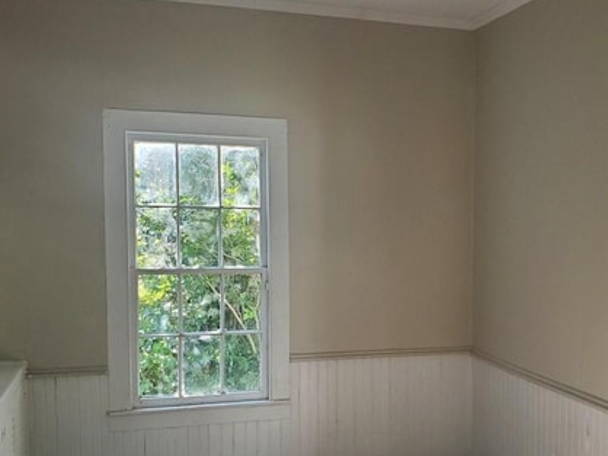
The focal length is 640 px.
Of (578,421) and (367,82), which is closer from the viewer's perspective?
(578,421)

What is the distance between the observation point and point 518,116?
3490 millimetres

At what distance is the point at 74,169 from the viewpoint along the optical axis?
351 centimetres

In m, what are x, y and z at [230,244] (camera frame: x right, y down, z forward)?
(-0.42, 0.10, 3.73)

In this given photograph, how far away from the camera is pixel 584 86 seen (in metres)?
2.95

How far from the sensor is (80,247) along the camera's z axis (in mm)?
3516

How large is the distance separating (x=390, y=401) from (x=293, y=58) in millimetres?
2121

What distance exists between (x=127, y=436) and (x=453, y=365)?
1.95m

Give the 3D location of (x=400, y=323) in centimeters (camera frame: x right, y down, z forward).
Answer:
(60, 59, 388)

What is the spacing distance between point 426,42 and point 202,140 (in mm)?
1474

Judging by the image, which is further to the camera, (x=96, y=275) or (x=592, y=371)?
(x=96, y=275)

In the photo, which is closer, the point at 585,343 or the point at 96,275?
the point at 585,343

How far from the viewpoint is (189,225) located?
3.67m

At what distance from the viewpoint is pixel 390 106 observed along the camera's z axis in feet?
12.7

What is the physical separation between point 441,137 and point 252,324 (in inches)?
63.5

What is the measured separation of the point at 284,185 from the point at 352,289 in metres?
0.74

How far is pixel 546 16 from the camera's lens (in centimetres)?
324

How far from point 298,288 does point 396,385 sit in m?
0.86

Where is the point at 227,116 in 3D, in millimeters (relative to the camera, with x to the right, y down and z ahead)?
(-418, -615, 3661)

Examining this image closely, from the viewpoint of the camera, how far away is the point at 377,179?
386cm

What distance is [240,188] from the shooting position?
373 centimetres
